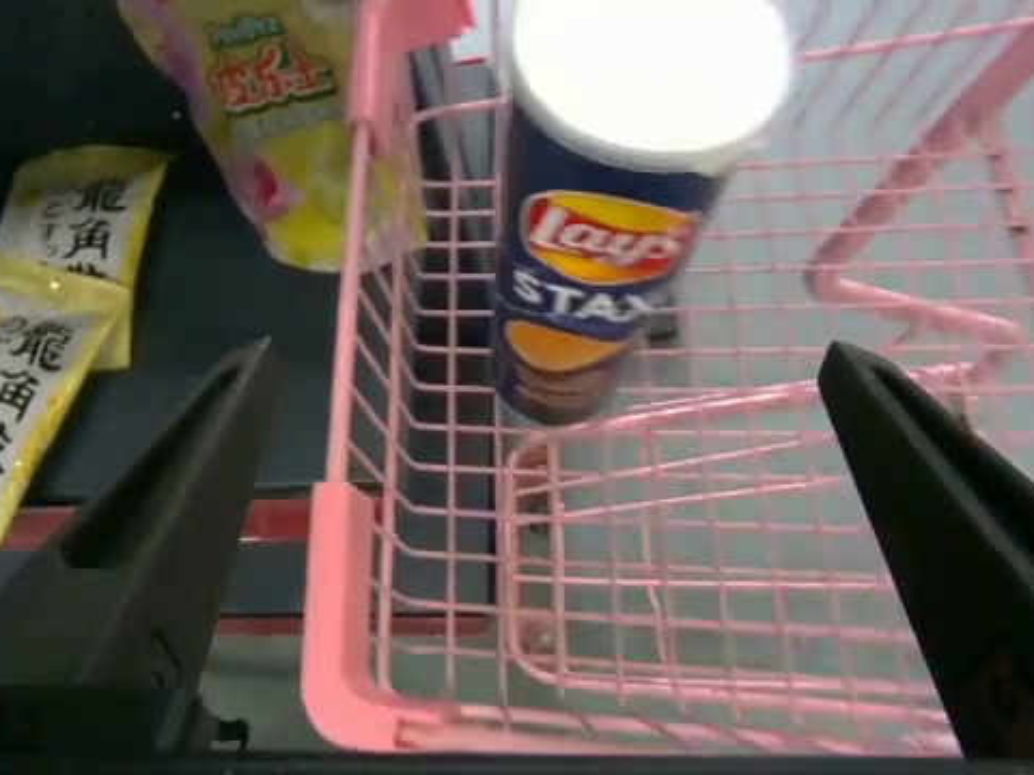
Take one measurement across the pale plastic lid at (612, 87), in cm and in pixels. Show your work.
Actual span ≈ 6.4 cm
Endpoints: (513, 87), (787, 87)
Span in the image = 787 - 513 = 274 px
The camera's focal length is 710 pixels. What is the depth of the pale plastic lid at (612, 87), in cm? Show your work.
Distance from the camera = focal length · actual span / span in the image = 710 · 6.4 / 274 = 16.6 cm
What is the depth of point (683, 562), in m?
0.85
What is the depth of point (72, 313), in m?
0.51
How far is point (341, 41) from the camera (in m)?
0.39
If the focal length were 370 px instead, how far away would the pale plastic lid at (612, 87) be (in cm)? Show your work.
Distance from the camera = focal length · actual span / span in the image = 370 · 6.4 / 274 = 8.6 cm
